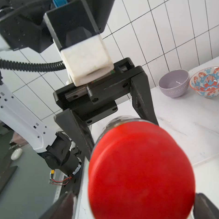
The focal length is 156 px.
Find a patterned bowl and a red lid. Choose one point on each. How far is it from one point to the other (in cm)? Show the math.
Patterned bowl: pixel (210, 81), depth ≈ 54.2 cm
Red lid: pixel (141, 181), depth ≈ 8.3 cm
Gap across the image ≈ 30.3 cm
Depth gap = 54.2 - 8.3 = 45.9 cm
Distance = √(gap across the image² + depth gap²) = √(30.3² + 45.9²) = 55.0 cm
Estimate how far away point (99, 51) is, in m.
0.108
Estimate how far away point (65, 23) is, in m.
0.105
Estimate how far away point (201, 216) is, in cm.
8.5
